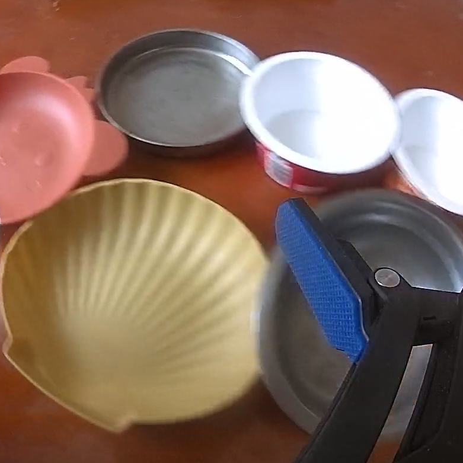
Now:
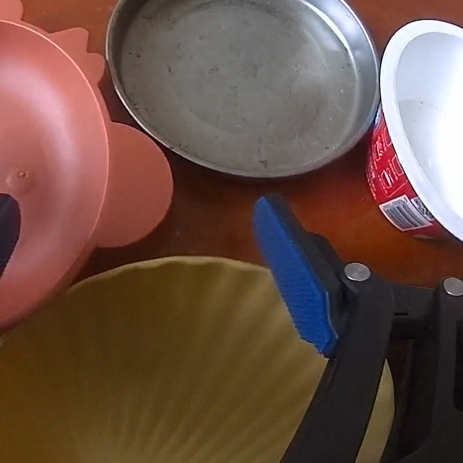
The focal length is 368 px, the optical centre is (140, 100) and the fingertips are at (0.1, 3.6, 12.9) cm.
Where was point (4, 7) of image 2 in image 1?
[36, 65]
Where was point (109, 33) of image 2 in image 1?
[98, 78]
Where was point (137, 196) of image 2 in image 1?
[107, 154]
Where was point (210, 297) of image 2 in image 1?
[146, 202]
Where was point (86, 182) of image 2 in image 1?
[81, 152]
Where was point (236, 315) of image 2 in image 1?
[163, 215]
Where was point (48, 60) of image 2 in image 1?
[63, 93]
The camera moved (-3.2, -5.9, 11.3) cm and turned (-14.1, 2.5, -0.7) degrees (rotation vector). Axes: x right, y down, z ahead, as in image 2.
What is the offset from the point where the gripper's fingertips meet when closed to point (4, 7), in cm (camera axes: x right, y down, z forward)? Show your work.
Match in image 1: (36, 65)
Lens distortion: too large to triangulate
Depth: about 18.0 cm
Right of the camera: about -7.2 cm
Down from the camera: about -4.9 cm
Offset = (right, down, depth) - fingertips = (-7.2, -4.9, 18.0) - (0.1, 3.6, 12.9) = (-7.3, -8.5, 5.1) cm
Between the fingers? no
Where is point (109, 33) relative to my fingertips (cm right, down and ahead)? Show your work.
Match in image 1: (98, 78)
Lens distortion: small
With the camera's turn undone = (98, 78) rotated by (14.1, -2.5, 0.7) degrees = (80, -17)
Parallax in y = -17 - 33 = -50 px
Pixels from centre = -17 - 100 = -117 px
Depth = (focal length * move down - pixels from centre * move ahead) / parallax = (368 * (-5.9) - (-117) * 11.3) / (-50) = (-2171.2 - (-1322.1)) / (-50) = -849.1 / (-50) = 17.0 cm
Right of the camera = (x - centre x) * depth / focal length = (109 - 140) * 17.0 / 368 = -1.4 cm
Down from the camera = (y - centre y) * depth / focal length = (33 - 100) * 17.0 / 368 = -3.1 cm
Offset = (right, down, depth) - fingertips = (-1.4, -3.1, 17.0) - (0.1, 3.6, 12.9) = (-1.5, -6.7, 4.1) cm
Between the fingers? no
